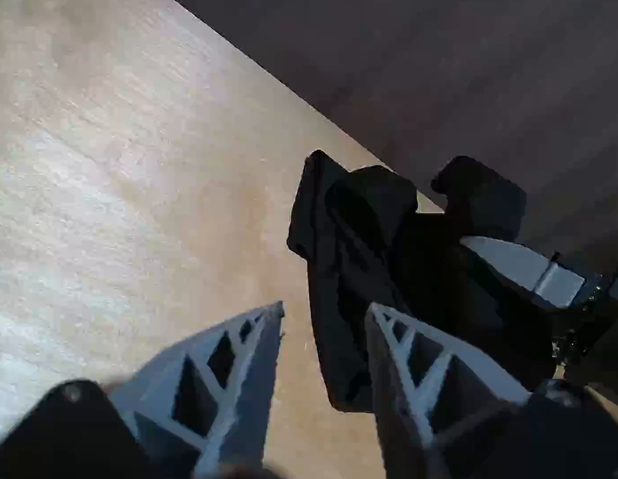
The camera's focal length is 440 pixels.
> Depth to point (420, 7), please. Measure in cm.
86.2cm
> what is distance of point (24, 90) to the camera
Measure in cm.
22.8cm
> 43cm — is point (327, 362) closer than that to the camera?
yep
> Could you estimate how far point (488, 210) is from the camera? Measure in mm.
310mm
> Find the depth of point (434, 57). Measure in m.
0.950m
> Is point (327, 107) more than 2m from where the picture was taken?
nope
